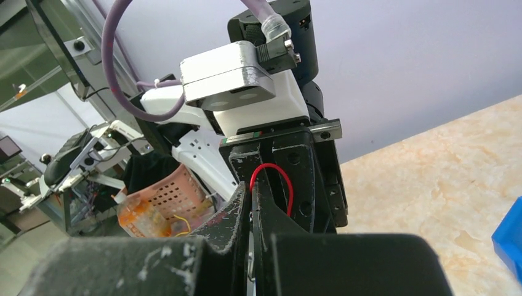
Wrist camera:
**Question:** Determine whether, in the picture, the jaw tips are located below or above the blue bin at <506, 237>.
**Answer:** Above

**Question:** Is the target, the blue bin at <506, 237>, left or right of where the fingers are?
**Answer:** Right

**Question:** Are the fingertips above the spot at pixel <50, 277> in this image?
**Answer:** Yes

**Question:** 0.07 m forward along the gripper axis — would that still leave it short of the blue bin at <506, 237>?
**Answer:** No

